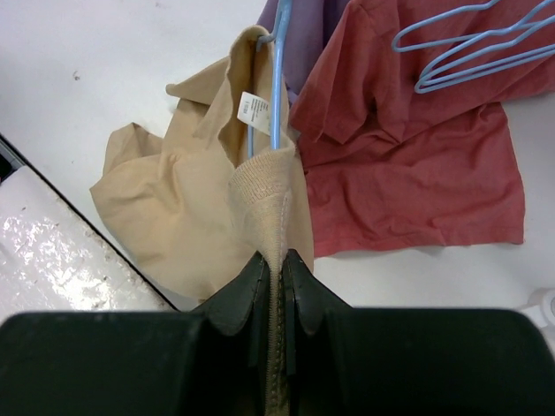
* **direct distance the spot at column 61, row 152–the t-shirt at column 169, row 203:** 21 centimetres.
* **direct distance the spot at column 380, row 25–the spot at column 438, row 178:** 27 centimetres.
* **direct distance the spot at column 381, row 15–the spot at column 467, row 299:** 39 centimetres.
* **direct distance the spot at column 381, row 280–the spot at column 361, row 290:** 3 centimetres.
